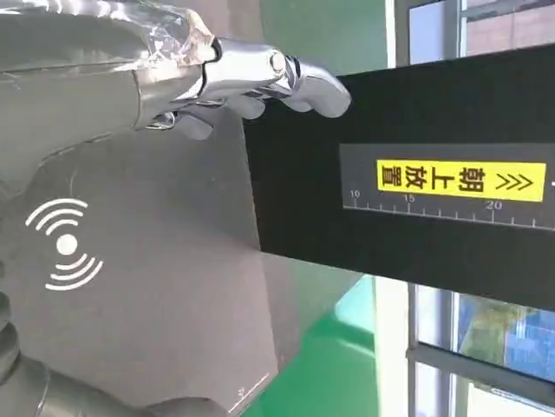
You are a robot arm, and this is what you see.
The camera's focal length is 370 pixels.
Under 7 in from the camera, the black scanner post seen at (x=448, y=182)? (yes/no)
No.
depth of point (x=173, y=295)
10.1 in.
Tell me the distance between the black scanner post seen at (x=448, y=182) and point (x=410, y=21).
85.4 in.
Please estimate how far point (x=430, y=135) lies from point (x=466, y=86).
1.2 in.
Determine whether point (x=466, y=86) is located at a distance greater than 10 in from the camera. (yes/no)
No.
